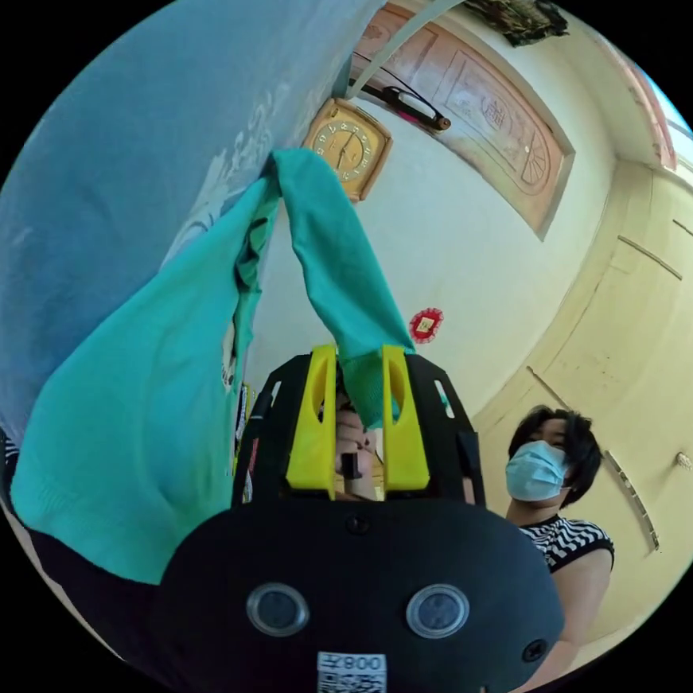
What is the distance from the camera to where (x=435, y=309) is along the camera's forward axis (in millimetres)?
1435

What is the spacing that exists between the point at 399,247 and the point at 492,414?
83.43 inches

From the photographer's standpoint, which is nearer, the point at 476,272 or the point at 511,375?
the point at 476,272

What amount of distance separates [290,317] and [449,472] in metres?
1.279

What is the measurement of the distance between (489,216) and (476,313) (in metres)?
0.712

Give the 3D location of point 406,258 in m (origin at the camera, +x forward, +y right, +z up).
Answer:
(1.193, 0.336, 0.507)

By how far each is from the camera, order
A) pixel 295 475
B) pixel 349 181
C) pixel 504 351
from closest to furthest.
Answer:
pixel 295 475 → pixel 349 181 → pixel 504 351

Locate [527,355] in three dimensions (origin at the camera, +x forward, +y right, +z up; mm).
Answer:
(1985, 2002, -78)

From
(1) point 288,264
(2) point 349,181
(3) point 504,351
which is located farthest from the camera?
(3) point 504,351

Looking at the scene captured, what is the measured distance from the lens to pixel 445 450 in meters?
0.066

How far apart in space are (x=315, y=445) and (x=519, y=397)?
2.680 metres

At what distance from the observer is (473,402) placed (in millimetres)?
2220

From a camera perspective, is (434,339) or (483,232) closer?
(483,232)

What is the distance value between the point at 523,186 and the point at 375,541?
1.957 m

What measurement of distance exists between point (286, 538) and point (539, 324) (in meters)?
2.624

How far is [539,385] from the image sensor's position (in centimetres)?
177.7

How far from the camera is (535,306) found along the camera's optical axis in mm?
1598

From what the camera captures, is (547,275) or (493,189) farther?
(547,275)

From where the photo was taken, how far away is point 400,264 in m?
1.210

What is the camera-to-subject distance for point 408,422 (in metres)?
0.078

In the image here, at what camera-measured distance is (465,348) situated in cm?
170.8

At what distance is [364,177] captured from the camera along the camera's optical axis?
865mm

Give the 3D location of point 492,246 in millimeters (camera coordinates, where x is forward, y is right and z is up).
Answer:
(1224, 976, 688)
